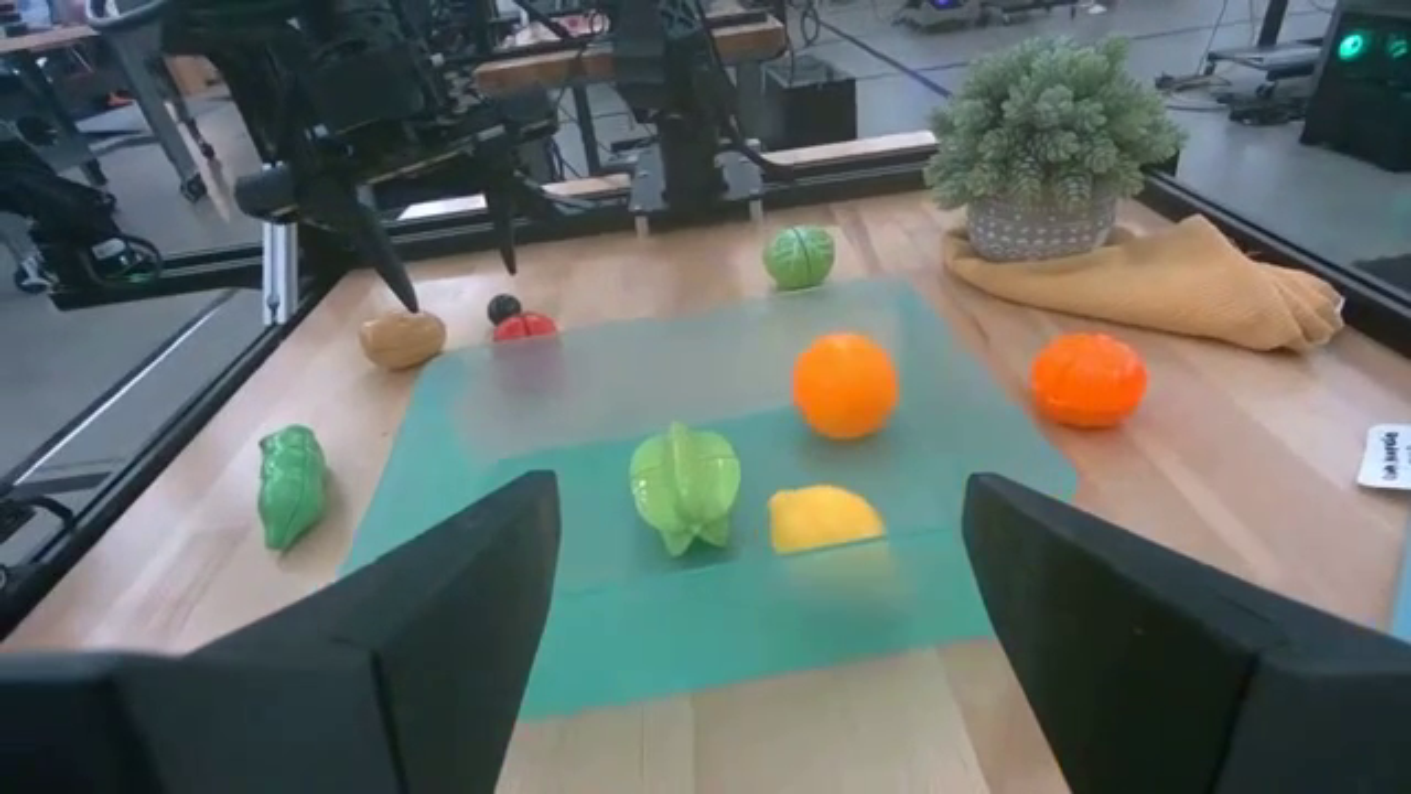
Relative to the camera, what is the 3D location of the yellow lemon? Give three values in mm along the axes x right, y down, z forward.
Answer: (48, 50, 294)
